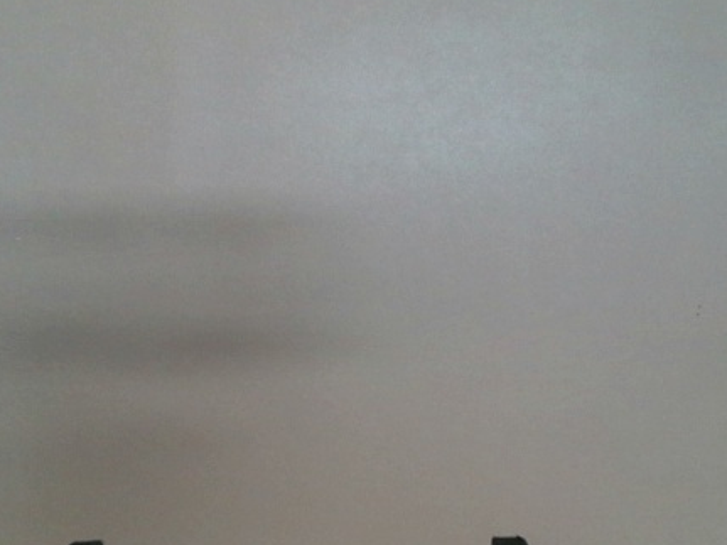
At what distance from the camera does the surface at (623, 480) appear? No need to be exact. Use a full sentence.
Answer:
The depth of the surface at (623, 480) is 62 centimeters.
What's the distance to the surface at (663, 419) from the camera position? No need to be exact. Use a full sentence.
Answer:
The z-distance from the camera to the surface at (663, 419) is 62 centimeters.
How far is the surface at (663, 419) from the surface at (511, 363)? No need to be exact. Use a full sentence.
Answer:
The surface at (511, 363) lies at a distance from the surface at (663, 419) of about 16 centimeters.
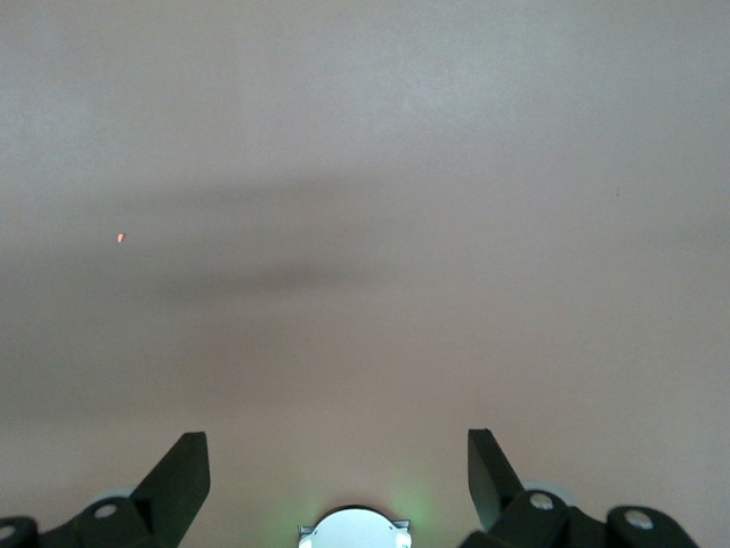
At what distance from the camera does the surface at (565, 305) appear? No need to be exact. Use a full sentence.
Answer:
The depth of the surface at (565, 305) is 62 centimeters.
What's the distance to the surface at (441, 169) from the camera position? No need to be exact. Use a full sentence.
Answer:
The z-distance from the camera to the surface at (441, 169) is 56 centimeters.
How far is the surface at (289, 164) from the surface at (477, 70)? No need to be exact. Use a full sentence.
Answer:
The surface at (477, 70) lies at a distance from the surface at (289, 164) of about 25 centimeters.
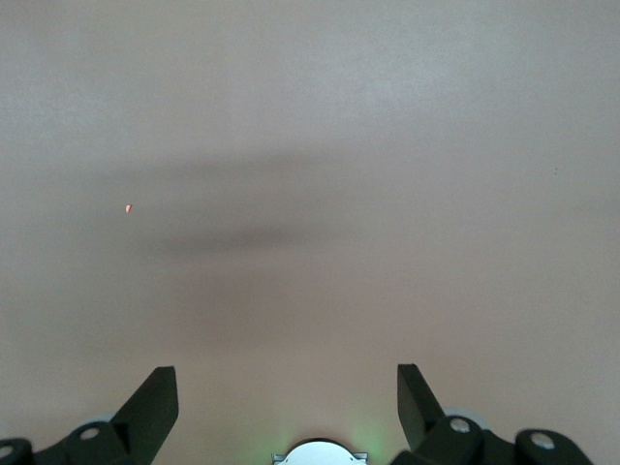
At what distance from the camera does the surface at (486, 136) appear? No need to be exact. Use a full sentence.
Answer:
The depth of the surface at (486, 136) is 54 centimeters.
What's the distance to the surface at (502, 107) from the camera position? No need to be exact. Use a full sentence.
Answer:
The z-distance from the camera to the surface at (502, 107) is 52 centimeters.
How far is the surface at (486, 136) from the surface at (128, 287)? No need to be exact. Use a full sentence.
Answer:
The surface at (128, 287) lies at a distance from the surface at (486, 136) of about 62 centimeters.
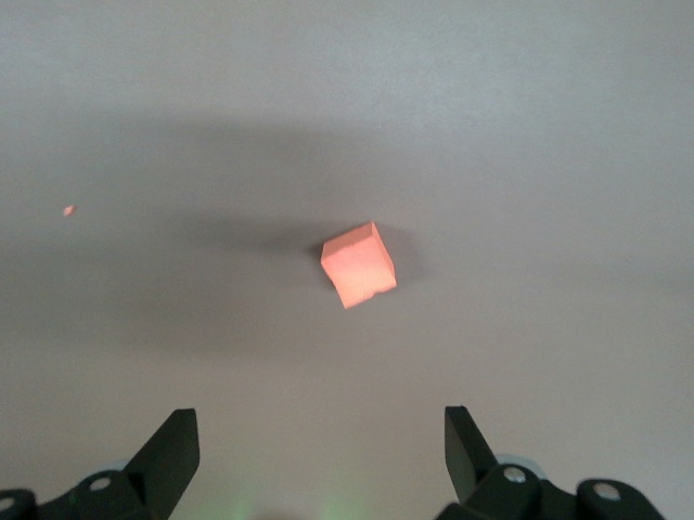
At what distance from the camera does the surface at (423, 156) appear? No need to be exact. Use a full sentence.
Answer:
The depth of the surface at (423, 156) is 45 centimeters.
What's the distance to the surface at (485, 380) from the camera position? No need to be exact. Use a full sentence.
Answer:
The z-distance from the camera to the surface at (485, 380) is 55 centimeters.
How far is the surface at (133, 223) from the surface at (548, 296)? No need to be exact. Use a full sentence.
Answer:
The surface at (548, 296) lies at a distance from the surface at (133, 223) of about 50 centimeters.
